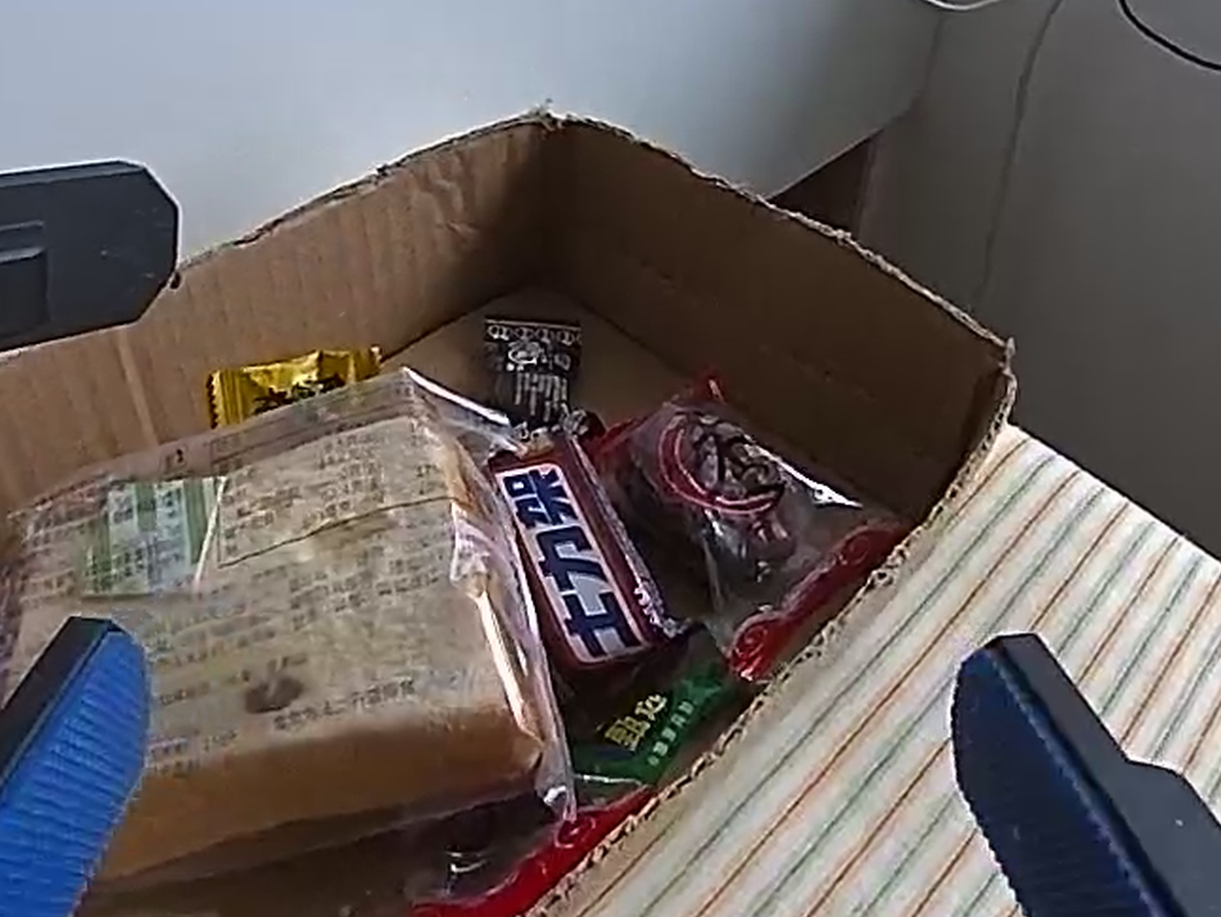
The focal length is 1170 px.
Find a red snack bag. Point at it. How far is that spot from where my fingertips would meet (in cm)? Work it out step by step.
Where the fingertips would meet: at (551, 650), depth: about 12.9 cm
Red snack bag: at (781, 547), depth: about 25.7 cm
Forward = object depth - fingertip depth = 25.7 - 12.9 = 12.8 cm
Right of the fingertips: about 5.3 cm
Down from the fingertips: about 1.3 cm
Straight-line distance = sqrt(forward^2 + right^2 + down^2) = sqrt(12.8^2 + 5.3^2 + 1.3^2) = 13.9 cm
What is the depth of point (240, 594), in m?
0.211
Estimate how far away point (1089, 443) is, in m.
0.727
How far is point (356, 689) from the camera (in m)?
0.193
